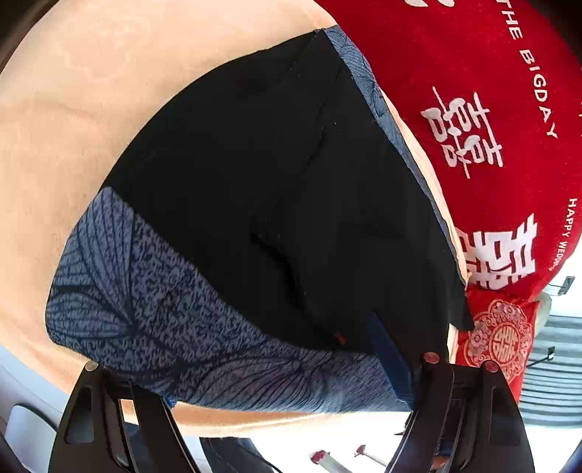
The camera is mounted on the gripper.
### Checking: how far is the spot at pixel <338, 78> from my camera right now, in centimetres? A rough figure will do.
18 cm

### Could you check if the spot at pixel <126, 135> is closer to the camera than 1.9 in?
nope

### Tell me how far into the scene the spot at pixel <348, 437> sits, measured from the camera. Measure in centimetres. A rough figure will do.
20 cm

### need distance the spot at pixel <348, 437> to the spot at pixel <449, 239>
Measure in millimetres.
406 mm

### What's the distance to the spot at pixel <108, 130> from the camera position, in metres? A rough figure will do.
0.09 m

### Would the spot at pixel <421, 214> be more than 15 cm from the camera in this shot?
yep

